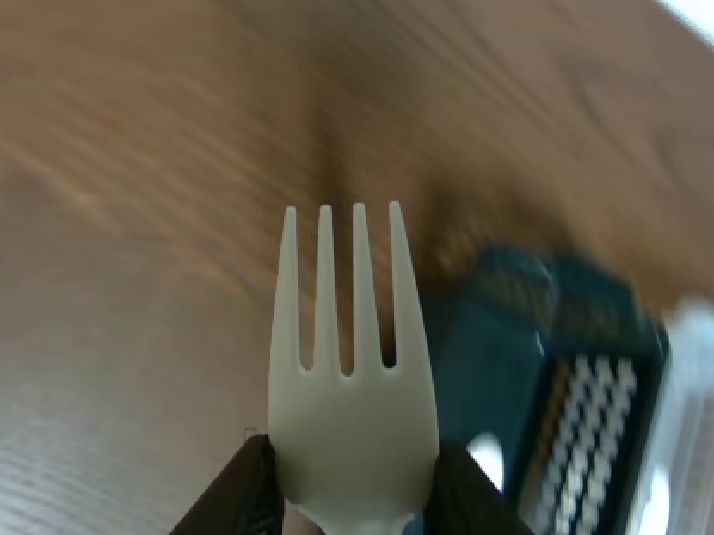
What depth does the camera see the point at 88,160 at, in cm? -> approx. 28.6 centimeters
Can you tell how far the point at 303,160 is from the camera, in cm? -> approx. 32.6 centimeters
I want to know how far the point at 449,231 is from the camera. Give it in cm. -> approx. 35.4 centimeters
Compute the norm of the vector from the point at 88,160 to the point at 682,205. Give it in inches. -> approx. 16.1 inches
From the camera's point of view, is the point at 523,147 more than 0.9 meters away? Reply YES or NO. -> NO
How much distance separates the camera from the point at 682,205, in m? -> approx. 0.423 meters
